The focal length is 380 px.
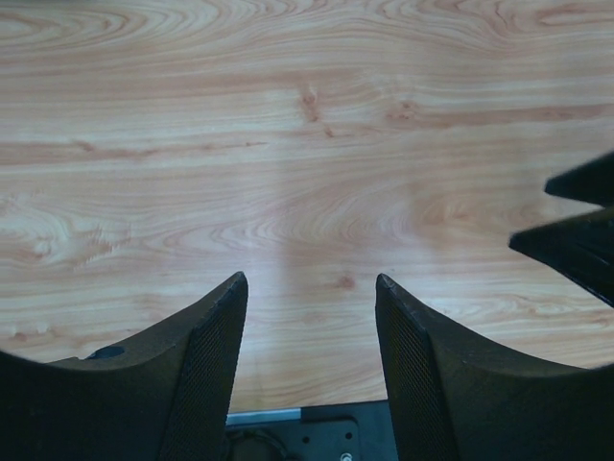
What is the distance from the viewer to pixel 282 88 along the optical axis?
34.9cm

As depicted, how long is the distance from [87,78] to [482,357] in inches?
15.67

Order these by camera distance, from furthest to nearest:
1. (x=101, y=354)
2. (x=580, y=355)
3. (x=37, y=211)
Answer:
(x=580, y=355), (x=37, y=211), (x=101, y=354)

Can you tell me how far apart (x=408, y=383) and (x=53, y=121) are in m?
0.386

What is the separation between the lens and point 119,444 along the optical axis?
2.26 inches

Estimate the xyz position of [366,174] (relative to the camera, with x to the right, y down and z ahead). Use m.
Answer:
(0.050, -0.056, 0.354)

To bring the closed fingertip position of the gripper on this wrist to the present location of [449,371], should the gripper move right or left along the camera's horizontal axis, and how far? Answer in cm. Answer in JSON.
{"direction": "right", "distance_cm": 2.6}

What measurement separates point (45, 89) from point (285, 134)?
224 millimetres

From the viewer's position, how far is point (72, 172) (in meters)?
0.342

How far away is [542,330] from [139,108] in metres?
0.441

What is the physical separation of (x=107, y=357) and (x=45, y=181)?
0.351 metres

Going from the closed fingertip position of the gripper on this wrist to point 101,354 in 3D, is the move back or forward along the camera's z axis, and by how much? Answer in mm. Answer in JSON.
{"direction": "back", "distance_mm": 77}

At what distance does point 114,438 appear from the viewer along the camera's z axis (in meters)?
0.056

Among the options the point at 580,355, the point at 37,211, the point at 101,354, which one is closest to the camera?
the point at 101,354

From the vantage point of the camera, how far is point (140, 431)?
0.061 meters

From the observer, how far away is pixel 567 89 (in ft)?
1.185

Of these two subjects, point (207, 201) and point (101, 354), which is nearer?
point (101, 354)

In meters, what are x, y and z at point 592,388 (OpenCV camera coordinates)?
(0.029, 0.016, 0.039)

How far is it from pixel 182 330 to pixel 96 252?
12.10 inches

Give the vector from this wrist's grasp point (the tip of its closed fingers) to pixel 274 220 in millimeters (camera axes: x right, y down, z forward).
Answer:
(-35, -32, 202)

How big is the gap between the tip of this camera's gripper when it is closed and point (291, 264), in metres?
0.204

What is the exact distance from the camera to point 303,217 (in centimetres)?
35.2

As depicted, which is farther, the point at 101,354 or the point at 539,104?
the point at 539,104

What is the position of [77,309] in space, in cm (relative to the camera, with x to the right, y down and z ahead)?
(-21.9, 7.1, 34.4)

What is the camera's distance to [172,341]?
0.082 metres

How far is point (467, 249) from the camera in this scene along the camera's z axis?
0.360 meters
